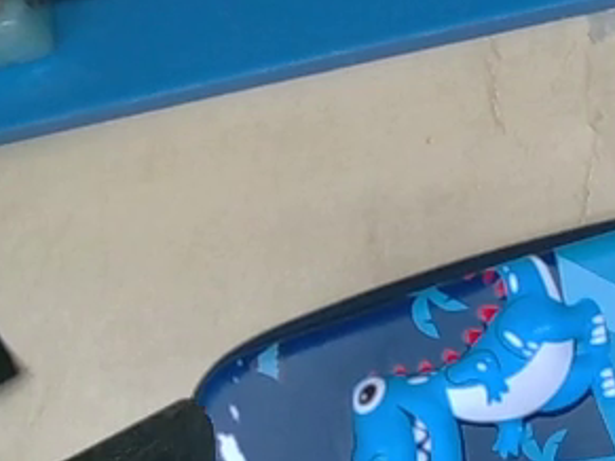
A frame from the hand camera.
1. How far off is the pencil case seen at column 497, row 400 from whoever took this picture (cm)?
27.4
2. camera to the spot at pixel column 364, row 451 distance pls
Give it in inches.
11.3
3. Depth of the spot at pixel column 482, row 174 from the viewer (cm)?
34.4
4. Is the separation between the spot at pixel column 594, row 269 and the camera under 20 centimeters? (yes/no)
no
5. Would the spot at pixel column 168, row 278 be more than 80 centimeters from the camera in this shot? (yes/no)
no
